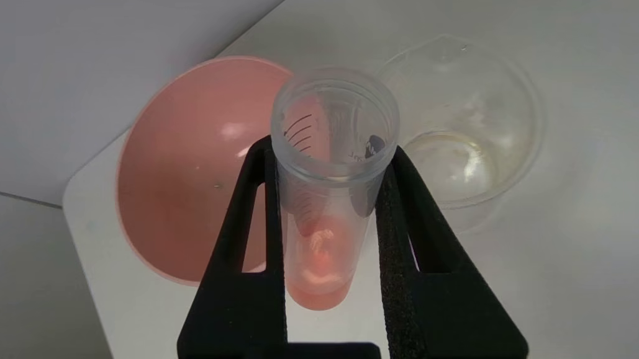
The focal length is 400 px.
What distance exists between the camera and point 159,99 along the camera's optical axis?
10.62 inches

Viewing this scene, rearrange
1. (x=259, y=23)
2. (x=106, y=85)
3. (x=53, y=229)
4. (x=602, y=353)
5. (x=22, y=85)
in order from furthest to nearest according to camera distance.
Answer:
(x=53, y=229) → (x=259, y=23) → (x=106, y=85) → (x=22, y=85) → (x=602, y=353)

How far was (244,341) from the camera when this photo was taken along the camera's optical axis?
2.65 inches

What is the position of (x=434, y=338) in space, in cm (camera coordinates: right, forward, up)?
(1.9, 6.8, -2.6)

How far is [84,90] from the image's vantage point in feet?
1.003

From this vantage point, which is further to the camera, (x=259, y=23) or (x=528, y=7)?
(x=259, y=23)

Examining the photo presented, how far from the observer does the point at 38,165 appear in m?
0.335

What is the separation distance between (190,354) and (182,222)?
0.235 m

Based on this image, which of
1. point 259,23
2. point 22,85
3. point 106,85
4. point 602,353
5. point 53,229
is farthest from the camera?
point 53,229

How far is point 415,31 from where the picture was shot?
31.5 centimetres

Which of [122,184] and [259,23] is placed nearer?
[122,184]

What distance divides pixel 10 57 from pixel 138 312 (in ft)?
0.701

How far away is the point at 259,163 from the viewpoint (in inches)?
4.59

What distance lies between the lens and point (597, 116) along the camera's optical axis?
266 millimetres

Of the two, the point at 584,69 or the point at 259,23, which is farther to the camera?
the point at 259,23

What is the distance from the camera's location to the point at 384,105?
0.111 metres

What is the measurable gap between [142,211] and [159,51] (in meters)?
0.141

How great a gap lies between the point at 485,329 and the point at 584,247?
0.224 m

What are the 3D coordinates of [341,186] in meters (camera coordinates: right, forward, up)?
(0.005, 0.102, -0.002)

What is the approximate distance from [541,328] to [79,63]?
0.359 meters

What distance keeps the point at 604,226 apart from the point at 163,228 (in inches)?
10.94

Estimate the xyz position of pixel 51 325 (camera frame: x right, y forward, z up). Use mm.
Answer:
(-396, 569, -217)

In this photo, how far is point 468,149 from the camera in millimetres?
281
